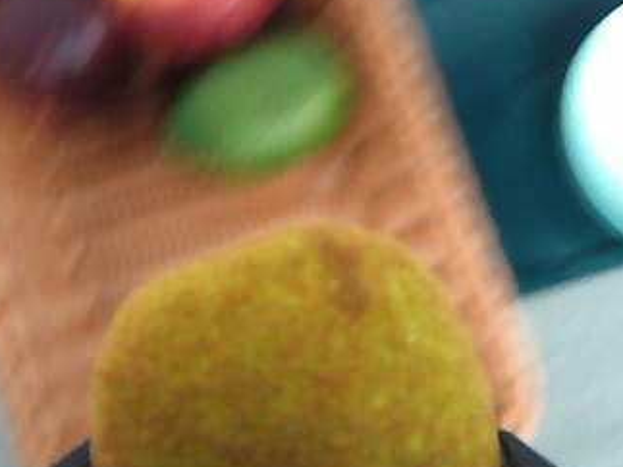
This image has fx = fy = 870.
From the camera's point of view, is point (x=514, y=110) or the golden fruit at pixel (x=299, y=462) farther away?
point (x=514, y=110)
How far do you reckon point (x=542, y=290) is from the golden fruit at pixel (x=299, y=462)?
13.1 inches
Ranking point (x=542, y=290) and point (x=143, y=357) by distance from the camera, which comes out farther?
point (x=542, y=290)
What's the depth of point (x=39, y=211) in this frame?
15.1 inches
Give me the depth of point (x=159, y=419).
4.1 inches
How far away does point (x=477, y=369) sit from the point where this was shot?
4.5 inches
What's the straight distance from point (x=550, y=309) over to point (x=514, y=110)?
3.8 inches
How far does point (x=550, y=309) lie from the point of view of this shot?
16.2 inches
